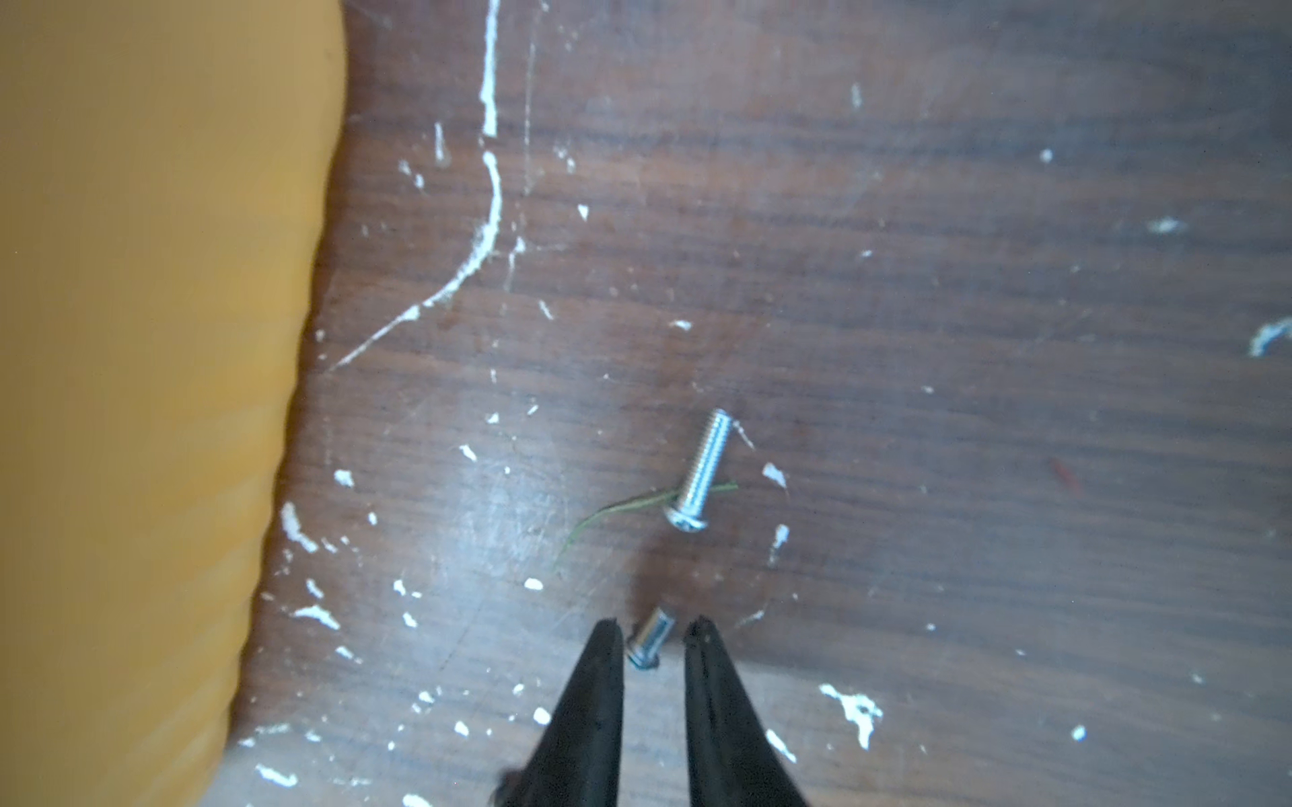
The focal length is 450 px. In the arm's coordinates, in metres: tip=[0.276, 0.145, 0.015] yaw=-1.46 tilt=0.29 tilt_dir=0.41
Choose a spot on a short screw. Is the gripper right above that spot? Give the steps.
Short screw: pixel (646, 642)
Where the gripper would land: (650, 628)
Gap right in the picture ≈ -0.001 m
Gap up in the picture ≈ -0.003 m
Picture right, in the arm's axes = (cos(yaw), sin(yaw)) = (cos(-1.46), sin(-1.46)) = (0.111, -0.994)
Picture up, in the arm's axes = (-sin(yaw), cos(yaw)) = (0.994, 0.111)
Move = gap right * picture right + gap up * picture up = -0.001 * (0.111, -0.994) + (-0.003) * (0.994, 0.111) = (-0.003, 0.001) m
Goal = tip + move = (0.276, 0.145) + (-0.003, 0.001) = (0.273, 0.146) m
Distance to move = sqrt((-0.003)^2 + 0.001^2) = 0.003 m
Lined up (within 0.02 m)? 0.003 < 0.02, so yes
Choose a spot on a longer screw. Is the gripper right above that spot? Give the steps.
Longer screw: pixel (700, 476)
Where the gripper would land: (650, 628)
Gap right in the picture ≈ 0.010 m
Gap up in the picture ≈ 0.036 m
Picture right, in the arm's axes = (cos(yaw), sin(yaw)) = (cos(-1.46), sin(-1.46)) = (0.111, -0.994)
Picture up, in the arm's axes = (-sin(yaw), cos(yaw)) = (0.994, 0.111)
Move = gap right * picture right + gap up * picture up = 0.010 * (0.111, -0.994) + 0.036 * (0.994, 0.111) = (0.037, -0.006) m
Goal = tip + move = (0.276, 0.145) + (0.037, -0.006) = (0.313, 0.139) m
Distance to move = sqrt(0.037^2 + (-0.006)^2) = 0.037 m
Lined up (within 0.02 m)? 0.037 >= 0.02, so no
